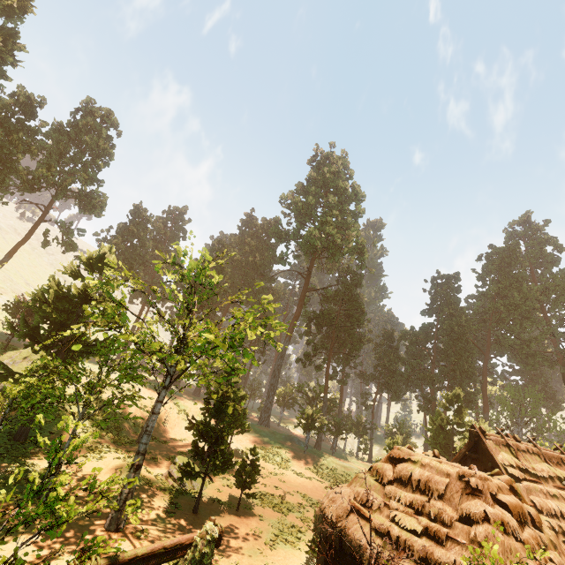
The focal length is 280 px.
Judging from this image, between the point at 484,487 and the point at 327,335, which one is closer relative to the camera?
the point at 484,487

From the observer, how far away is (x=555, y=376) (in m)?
66.1

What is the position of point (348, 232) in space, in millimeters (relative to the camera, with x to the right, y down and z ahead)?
(11277, -8552, 48438)

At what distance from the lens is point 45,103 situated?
102ft

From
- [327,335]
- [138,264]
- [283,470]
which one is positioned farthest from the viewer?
[327,335]

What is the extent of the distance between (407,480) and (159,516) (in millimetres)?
12929

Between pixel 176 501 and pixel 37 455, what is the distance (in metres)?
8.92

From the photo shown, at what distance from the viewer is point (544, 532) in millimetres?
9508

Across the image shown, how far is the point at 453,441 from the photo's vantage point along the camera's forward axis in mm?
29391

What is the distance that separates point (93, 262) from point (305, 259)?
40.5 m

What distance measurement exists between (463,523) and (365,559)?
3.09 metres

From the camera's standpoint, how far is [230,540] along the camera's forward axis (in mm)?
14641

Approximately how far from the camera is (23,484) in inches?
534

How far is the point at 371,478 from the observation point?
35.1ft

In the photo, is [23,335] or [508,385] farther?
[508,385]

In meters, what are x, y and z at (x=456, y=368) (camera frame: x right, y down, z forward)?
(29.22, 14.43, 47.34)

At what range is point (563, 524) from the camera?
38.4ft

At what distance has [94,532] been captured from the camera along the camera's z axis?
38.6 feet

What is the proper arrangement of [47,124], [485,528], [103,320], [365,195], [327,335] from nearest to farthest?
1. [485,528]
2. [103,320]
3. [47,124]
4. [327,335]
5. [365,195]

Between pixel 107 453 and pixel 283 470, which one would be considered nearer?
pixel 107 453

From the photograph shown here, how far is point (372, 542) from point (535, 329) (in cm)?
7281

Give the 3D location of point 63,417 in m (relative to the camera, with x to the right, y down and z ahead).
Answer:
(-3.80, 2.33, 4.89)

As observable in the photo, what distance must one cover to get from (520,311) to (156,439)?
58.8 m
